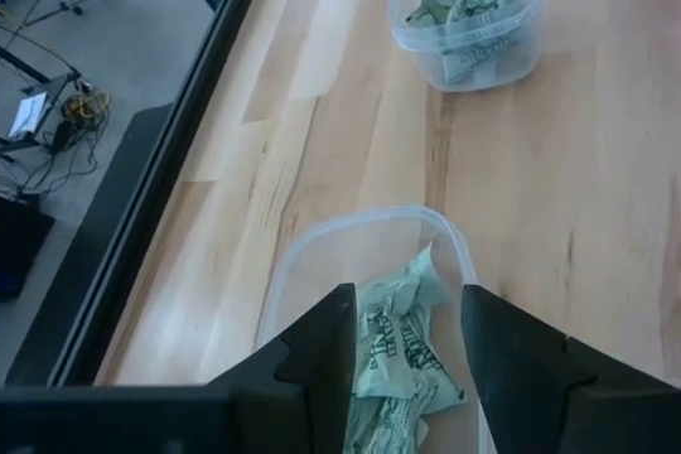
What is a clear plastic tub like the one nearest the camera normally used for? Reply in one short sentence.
It is normally used for storing food or small items.

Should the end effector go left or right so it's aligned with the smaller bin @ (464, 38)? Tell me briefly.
From what I can see, right.

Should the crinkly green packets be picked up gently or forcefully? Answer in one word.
Gently

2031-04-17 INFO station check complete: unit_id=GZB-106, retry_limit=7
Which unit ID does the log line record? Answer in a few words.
Unit ID GZB-106

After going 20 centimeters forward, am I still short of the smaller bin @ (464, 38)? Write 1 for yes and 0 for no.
0

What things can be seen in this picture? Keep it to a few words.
Plastic containers, green packets, wooden tabletop, cables, black gripper fingers

